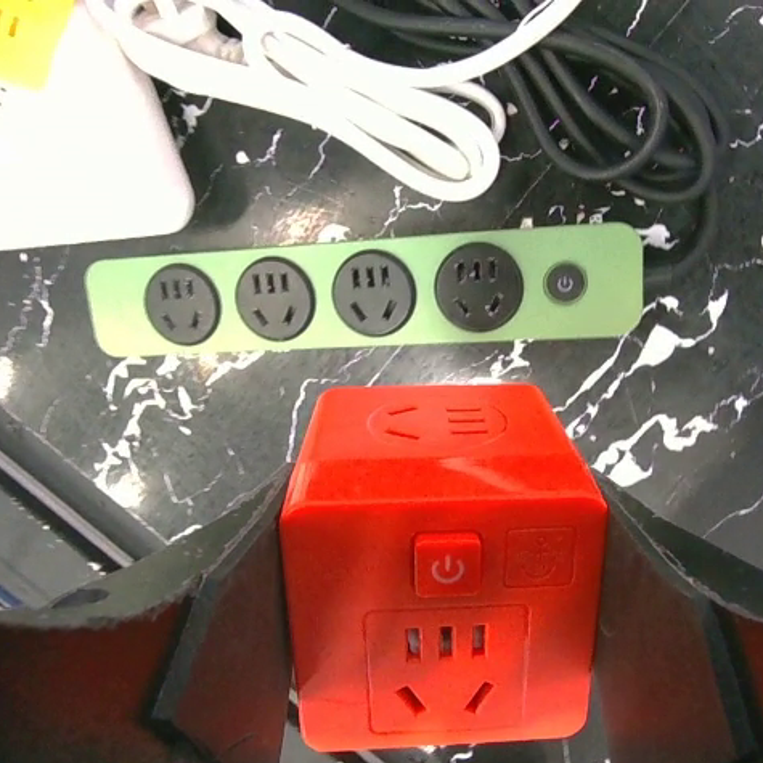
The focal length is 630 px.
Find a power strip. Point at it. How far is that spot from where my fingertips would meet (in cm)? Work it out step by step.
Where the fingertips would meet: at (445, 474), depth ≈ 14.9 cm
Power strip: at (548, 281), depth ≈ 25.4 cm
Forward = object depth - fingertip depth = 25.4 - 14.9 = 10.5 cm
Right of the fingertips ≈ 4.0 cm
Down from the fingertips ≈ -6.4 cm
Total distance = √(forward² + right² + down²) = √(10.5² + 4.0² + (-6.4)²) = 12.9 cm
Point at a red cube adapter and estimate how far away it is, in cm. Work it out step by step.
Pixel: (444, 521)
Opposite edges: (285, 572), (603, 555)
Span in pixels = √((603 - 285)² + (572 - 555)²) = 318 px
Real span ≈ 5.5 cm
Distance from the camera = focal length × real span / span in pixels = 630 × 5.5 / 318 = 10.9 cm
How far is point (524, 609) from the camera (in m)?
0.039
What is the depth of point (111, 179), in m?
0.259
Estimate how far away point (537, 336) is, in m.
0.262
